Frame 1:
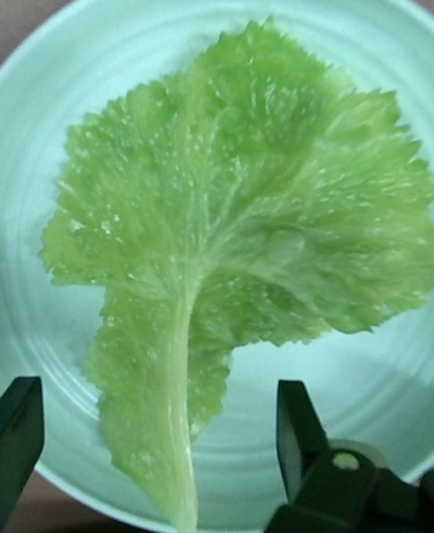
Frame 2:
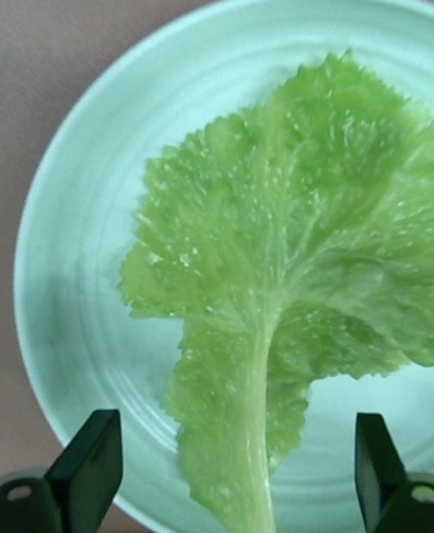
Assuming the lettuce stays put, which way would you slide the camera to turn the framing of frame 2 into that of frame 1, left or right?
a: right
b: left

a

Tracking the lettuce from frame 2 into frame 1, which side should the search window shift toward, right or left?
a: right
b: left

b

